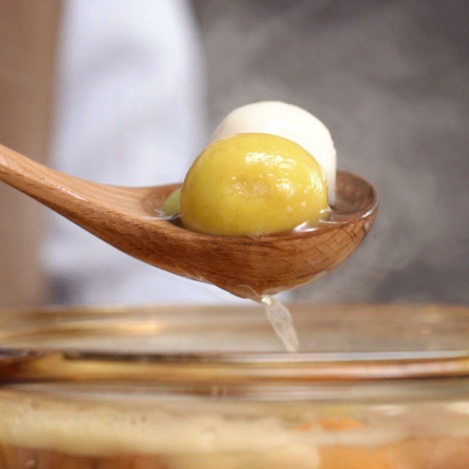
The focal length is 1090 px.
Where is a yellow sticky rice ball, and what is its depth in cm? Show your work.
Position in the image: (252, 186)
Opposite edges: (180, 196), (325, 179)
Size in pixels = sqrt((325 - 180)**2 + (196 - 179)**2) = 146 px
Real size ~ 2.6 cm
Distance = focal length * real size / size in pixels = 1090 * 2.6 / 146 = 19.4 cm
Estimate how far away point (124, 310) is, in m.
0.24
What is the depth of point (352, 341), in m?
0.24
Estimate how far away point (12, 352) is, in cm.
16.9
